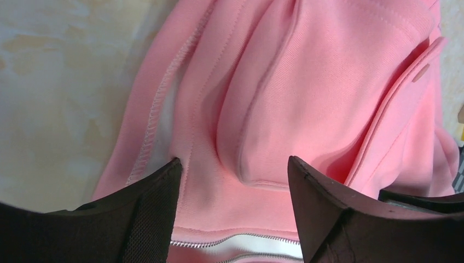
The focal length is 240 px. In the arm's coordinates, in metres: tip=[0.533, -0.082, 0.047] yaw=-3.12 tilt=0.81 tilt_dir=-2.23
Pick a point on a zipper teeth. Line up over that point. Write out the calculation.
Zipper teeth: pixel (236, 235)
Going straight down, the gripper lands at: (229, 158)
Gap right in the picture ≈ 0.018 m
Gap up in the picture ≈ -0.082 m
Picture right, in the arm's axes = (cos(yaw), sin(yaw)) = (cos(-3.12), sin(-3.12)) = (-1.000, -0.022)
Picture up, in the arm's axes = (-sin(yaw), cos(yaw)) = (0.022, -1.000)
Move = gap right × picture right + gap up × picture up = 0.018 × (-1.000, -0.022) + (-0.082) × (0.022, -1.000) = (-0.020, 0.082) m
Target = tip + move = (0.533, -0.082) + (-0.020, 0.082) = (0.513, 0.000) m
Length of the move = √((-0.020)² + 0.082²) = 0.084 m
Lined up already (within 0.02 m)? 0.084 ≥ 0.02, so no
